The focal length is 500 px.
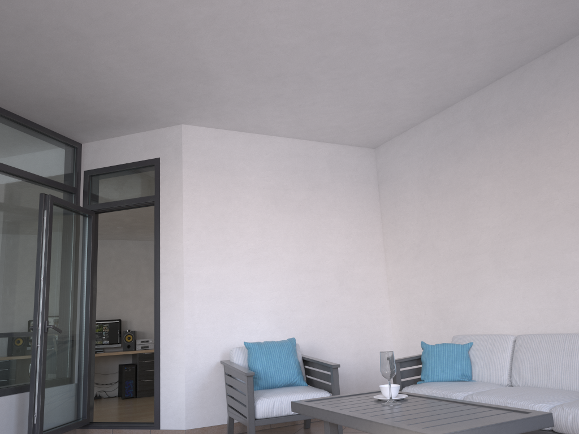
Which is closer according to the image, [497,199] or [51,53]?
[51,53]

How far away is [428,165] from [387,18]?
6.65 feet

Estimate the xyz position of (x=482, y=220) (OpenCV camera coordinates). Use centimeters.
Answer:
(170, 3, 442)

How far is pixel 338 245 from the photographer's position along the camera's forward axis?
17.7 ft

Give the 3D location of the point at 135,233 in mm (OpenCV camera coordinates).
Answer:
(-2640, 286, 8591)

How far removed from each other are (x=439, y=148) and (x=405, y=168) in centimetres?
53

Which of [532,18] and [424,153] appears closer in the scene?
[532,18]

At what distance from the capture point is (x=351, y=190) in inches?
222

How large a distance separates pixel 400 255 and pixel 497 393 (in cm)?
219

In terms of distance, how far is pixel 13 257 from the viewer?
4293mm

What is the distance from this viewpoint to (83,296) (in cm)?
478

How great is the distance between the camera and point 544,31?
3629 mm

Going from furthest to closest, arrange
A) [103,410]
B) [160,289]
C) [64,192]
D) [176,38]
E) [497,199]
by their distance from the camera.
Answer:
[103,410]
[64,192]
[160,289]
[497,199]
[176,38]

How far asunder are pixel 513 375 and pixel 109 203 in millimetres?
3900

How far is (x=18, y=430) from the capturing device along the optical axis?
4063mm

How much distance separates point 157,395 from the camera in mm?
4445

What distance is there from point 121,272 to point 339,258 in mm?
5099

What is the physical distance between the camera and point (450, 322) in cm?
471

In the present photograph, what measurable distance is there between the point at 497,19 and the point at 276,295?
3.04 metres

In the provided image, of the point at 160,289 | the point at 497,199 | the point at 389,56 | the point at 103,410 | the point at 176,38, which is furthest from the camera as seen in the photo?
the point at 103,410

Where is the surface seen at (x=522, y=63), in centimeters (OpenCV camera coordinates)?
(189, -125, 406)

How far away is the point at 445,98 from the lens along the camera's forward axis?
465 centimetres

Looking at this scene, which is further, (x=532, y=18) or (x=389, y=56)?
(x=389, y=56)
